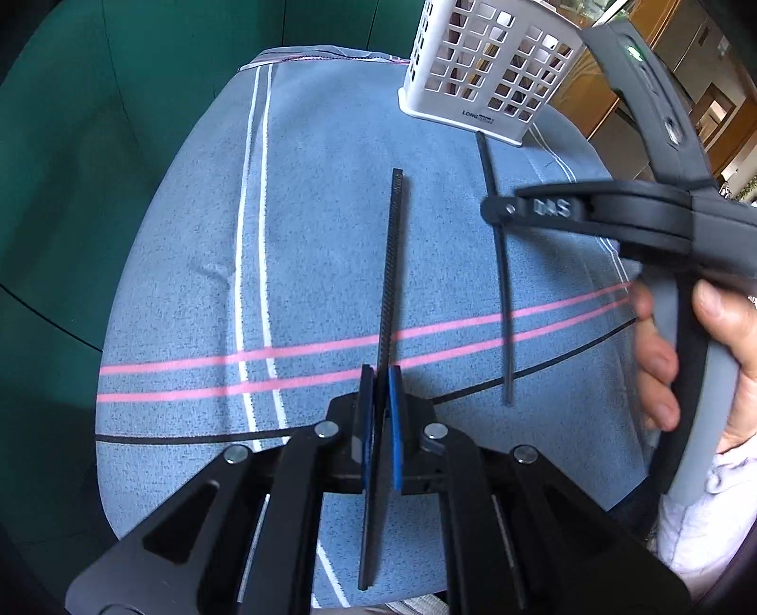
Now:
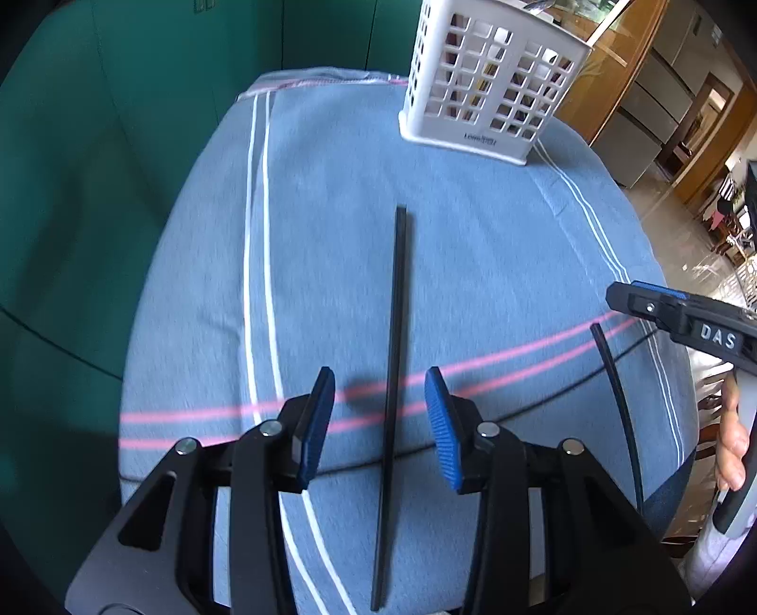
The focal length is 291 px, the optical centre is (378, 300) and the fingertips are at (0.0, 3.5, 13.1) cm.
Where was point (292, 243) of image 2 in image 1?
[288, 198]
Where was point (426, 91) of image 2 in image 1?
[428, 67]
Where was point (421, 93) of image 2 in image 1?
[423, 69]
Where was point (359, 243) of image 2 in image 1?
[356, 201]
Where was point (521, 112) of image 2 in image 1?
[519, 93]
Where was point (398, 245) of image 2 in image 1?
[394, 204]
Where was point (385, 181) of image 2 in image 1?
[383, 148]
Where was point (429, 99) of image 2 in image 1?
[430, 74]
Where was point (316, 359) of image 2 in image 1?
[307, 306]
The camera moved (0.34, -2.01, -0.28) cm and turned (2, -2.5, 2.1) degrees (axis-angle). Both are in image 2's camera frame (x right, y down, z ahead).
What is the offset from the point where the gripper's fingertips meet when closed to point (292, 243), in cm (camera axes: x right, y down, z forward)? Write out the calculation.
Match in image 1: (288, 198)
Lens distortion: too large to triangulate
Depth ≈ 17.2 cm
Right of the camera ≈ -5.4 cm
Down from the camera ≈ -3.5 cm
From the fingertips = (right, down, depth) − fingertips = (-5.4, -3.5, 17.2) − (0.0, 3.5, 13.1) = (-5.4, -7.0, 4.1) cm
Between the fingers? no
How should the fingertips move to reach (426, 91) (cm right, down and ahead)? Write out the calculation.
Match in image 1: (428, 67)
Lens distortion: too large to triangulate
Depth ≈ 19.5 cm
Right of the camera ≈ 4.0 cm
Down from the camera ≈ -17.5 cm
From the fingertips = (right, down, depth) − fingertips = (4.0, -17.5, 19.5) − (0.0, 3.5, 13.1) = (4.0, -21.0, 6.4) cm
Between the fingers? no
